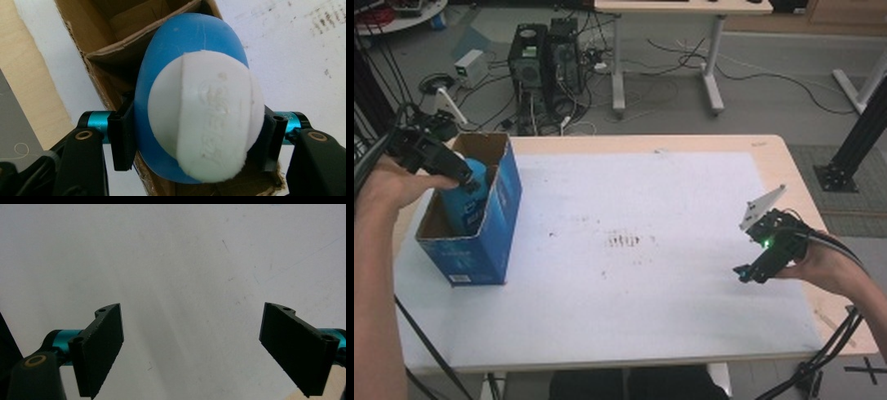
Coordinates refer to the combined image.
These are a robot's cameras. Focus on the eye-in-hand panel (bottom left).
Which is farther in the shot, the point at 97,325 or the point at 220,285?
the point at 220,285

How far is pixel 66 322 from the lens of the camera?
17.6 cm

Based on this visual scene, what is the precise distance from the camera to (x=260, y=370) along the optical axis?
0.640ft

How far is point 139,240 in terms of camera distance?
0.633 feet

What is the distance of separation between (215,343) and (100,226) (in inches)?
6.95

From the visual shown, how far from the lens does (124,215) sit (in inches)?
7.62

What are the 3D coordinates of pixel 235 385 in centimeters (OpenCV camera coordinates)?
(6.8, 9.0, 19.0)

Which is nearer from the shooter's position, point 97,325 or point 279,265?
point 97,325

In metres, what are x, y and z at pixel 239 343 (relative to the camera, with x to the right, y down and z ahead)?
(0.074, 0.046, 0.195)

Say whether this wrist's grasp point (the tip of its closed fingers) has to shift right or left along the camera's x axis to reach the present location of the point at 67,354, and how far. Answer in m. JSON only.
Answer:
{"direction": "left", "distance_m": 0.051}

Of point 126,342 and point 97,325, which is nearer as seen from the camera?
point 97,325

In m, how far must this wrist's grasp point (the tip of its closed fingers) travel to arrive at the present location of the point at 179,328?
0.080

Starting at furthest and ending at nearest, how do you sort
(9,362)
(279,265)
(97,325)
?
1. (279,265)
2. (9,362)
3. (97,325)

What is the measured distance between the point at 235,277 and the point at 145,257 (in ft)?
0.338

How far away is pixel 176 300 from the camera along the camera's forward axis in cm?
19.1

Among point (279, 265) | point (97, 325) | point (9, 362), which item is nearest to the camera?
point (97, 325)

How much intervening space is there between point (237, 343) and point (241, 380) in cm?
4.0

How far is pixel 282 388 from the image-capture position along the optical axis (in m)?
0.197

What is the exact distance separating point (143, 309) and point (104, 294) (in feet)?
0.142

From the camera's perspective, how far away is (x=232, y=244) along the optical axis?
0.205 m

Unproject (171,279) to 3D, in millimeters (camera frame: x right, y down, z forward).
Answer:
(-1, -24, 193)

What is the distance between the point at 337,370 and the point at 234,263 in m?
0.188

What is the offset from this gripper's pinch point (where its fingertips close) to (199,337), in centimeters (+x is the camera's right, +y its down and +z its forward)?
(2.0, 3.2, 7.8)

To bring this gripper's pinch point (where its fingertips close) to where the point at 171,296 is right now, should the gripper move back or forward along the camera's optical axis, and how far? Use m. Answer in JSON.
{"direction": "forward", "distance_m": 0.079}

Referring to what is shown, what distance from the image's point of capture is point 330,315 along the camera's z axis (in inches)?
8.34

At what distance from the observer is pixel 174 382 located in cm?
18.3

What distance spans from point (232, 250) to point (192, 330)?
10.2 centimetres
